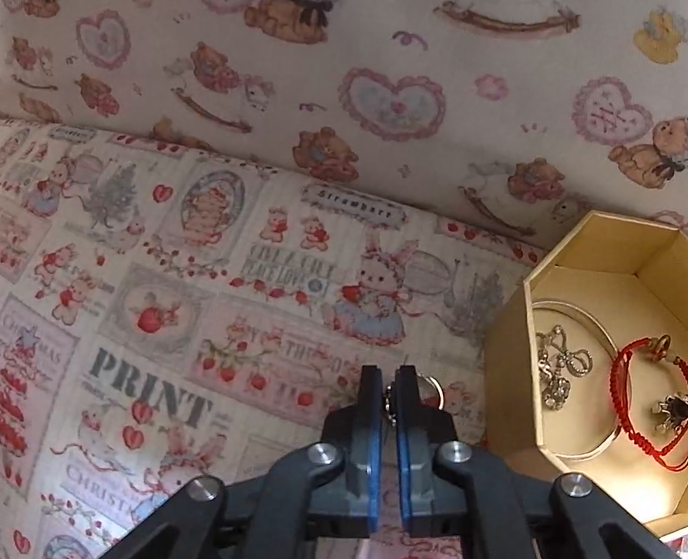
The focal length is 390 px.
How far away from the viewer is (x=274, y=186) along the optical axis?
0.528 feet

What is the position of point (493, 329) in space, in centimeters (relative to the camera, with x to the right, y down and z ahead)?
(5.3, 1.8, 12.8)

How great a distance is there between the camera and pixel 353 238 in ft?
0.50

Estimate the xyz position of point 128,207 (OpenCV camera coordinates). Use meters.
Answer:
(-0.099, -0.032, 0.154)

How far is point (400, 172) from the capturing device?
0.485ft

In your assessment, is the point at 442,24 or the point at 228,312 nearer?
the point at 442,24

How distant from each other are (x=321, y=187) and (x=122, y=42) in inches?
4.44

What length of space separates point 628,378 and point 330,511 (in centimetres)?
12.6

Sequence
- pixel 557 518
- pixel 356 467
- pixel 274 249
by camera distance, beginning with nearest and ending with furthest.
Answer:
pixel 557 518 < pixel 356 467 < pixel 274 249

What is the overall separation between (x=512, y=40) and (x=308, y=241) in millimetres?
102

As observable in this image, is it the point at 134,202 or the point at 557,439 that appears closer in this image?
the point at 557,439

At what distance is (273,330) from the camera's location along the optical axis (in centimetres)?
13.4

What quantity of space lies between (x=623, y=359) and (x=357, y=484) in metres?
0.12

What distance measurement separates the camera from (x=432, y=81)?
108 millimetres

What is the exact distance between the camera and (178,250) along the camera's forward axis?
0.15m

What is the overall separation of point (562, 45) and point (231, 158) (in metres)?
0.14

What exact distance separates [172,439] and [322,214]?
103mm

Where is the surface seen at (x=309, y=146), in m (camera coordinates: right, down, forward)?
(-0.015, -0.054, 0.152)

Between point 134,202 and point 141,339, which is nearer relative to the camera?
point 141,339

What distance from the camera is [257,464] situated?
0.11 metres

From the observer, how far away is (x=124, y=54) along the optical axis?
0.13m

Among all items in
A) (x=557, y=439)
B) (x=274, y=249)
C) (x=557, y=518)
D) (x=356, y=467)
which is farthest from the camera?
(x=274, y=249)

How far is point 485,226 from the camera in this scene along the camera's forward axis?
16.0 cm
